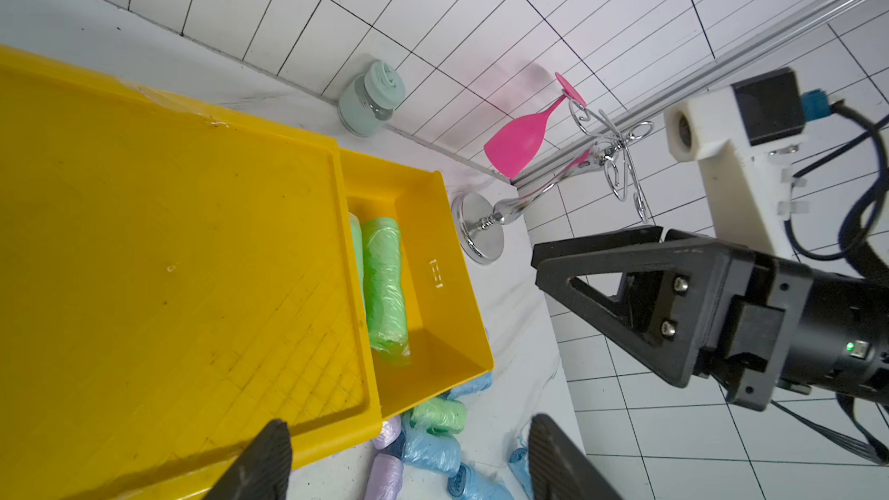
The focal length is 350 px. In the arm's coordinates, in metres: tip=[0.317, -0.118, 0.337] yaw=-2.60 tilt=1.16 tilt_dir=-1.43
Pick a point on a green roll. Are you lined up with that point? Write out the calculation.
Green roll: pixel (381, 235)
Going straight down, the gripper lands at: (251, 440)
Gap right in the image ≈ 0.097 m
Gap up in the image ≈ 0.149 m
Image right, in the arm's axes = (cos(yaw), sin(yaw)) = (cos(-2.60), sin(-2.60)) = (-0.857, -0.516)
Image up, in the arm's axes = (-sin(yaw), cos(yaw)) = (0.516, -0.857)
Move = gap right * image right + gap up * image up = 0.097 * (-0.857, -0.516) + 0.149 * (0.516, -0.857) = (-0.006, -0.178) m
Goal = tip + move = (0.317, -0.118) + (-0.006, -0.178) = (0.311, -0.296) m
Distance to move = sqrt((-0.006)^2 + (-0.178)^2) = 0.178 m
Lined up (within 0.02 m)? 0.178 >= 0.02, so no
